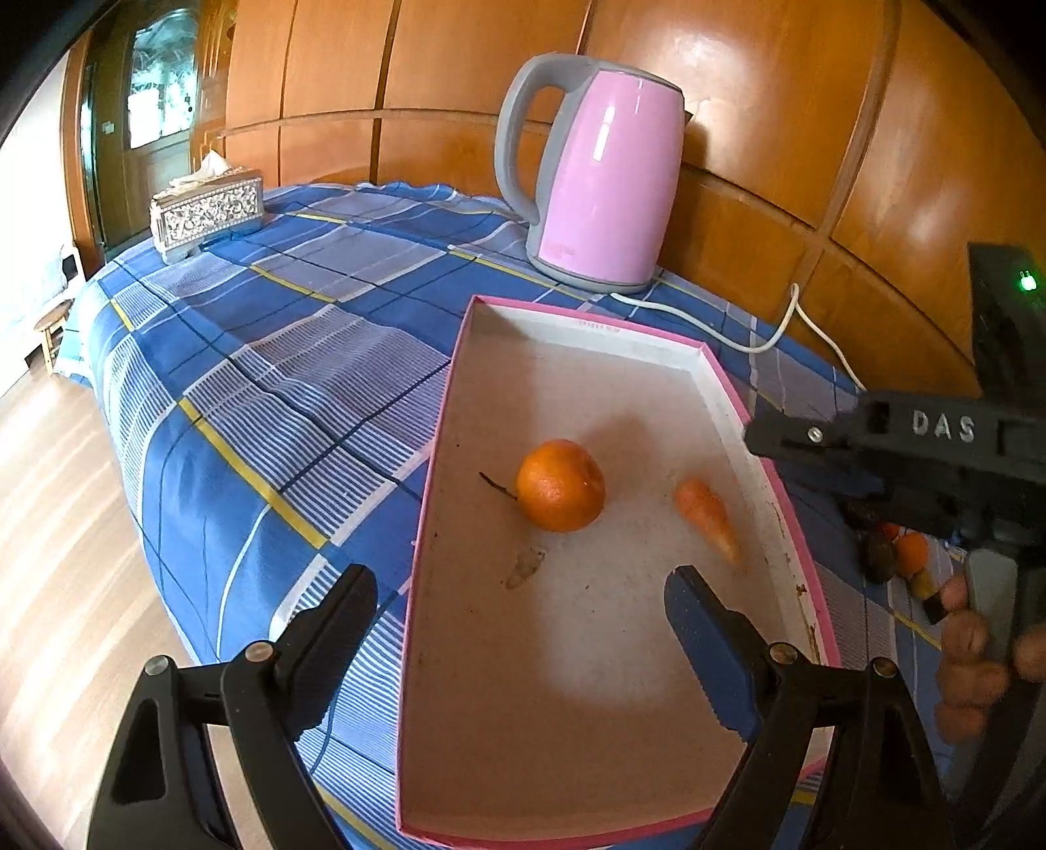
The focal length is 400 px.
Prompt: Hey, can you tell me if the orange near (561, 491) is narrower than 2.6 centimetres?
Response: Nope

Prompt: Direction in the image for moving the orange near (561, 491) to the pink electric kettle? Answer up or down.
Response: up

Prompt: From the camera's point of view, does the pink electric kettle need to move closer or farther to get to the orange near (561, 491)?
Response: closer

